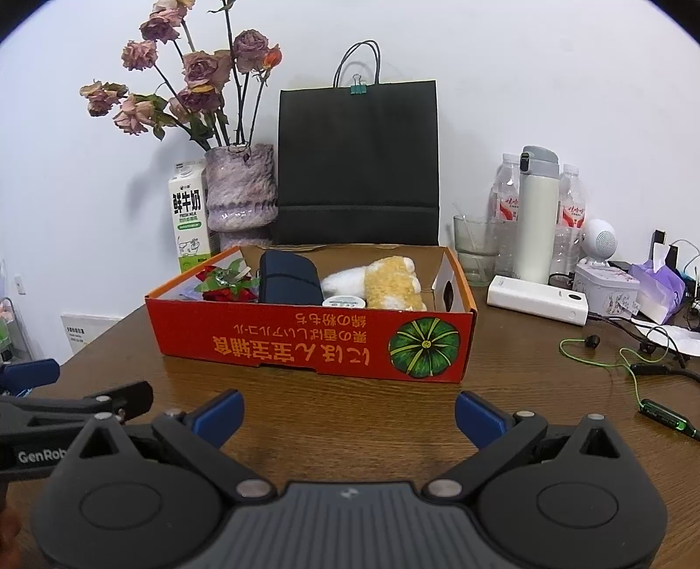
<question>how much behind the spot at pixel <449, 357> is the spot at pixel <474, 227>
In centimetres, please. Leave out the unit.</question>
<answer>19.9</answer>
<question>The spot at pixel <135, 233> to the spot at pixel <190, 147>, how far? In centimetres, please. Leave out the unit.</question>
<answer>27.7</answer>
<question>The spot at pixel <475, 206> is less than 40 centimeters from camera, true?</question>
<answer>no</answer>
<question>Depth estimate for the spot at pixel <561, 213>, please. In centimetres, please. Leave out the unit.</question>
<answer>48.3</answer>
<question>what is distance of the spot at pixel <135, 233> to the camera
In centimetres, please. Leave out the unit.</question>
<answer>68.3</answer>
